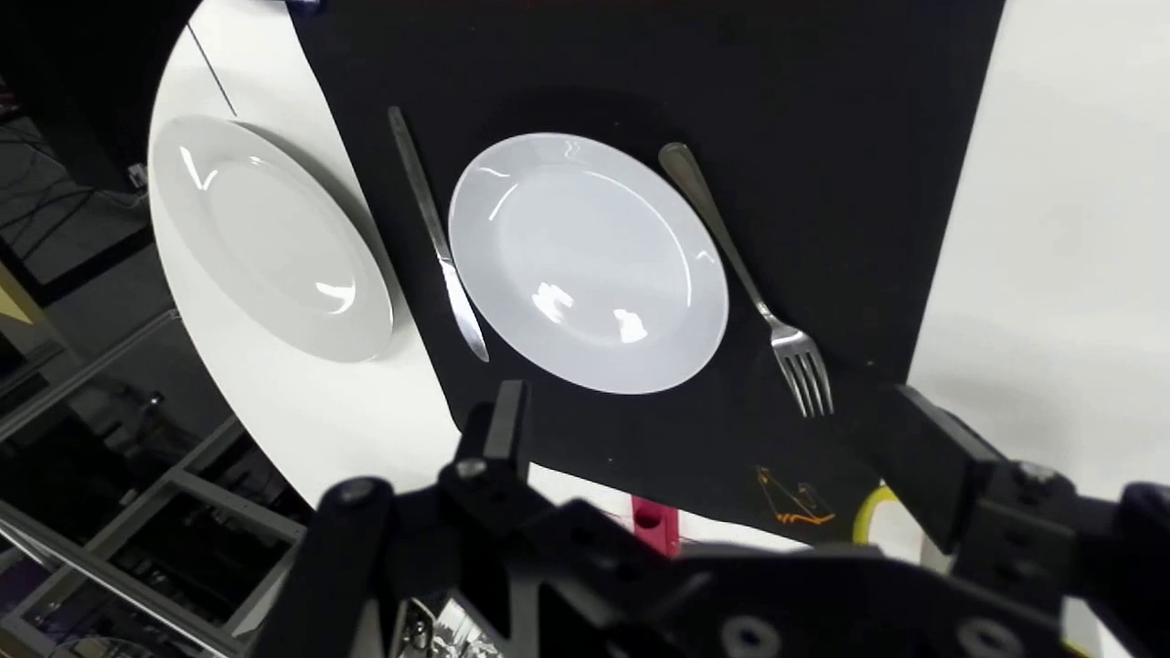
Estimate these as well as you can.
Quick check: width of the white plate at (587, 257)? 190 millimeters
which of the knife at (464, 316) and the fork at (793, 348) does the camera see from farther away the knife
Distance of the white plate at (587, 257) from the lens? 401 millimeters
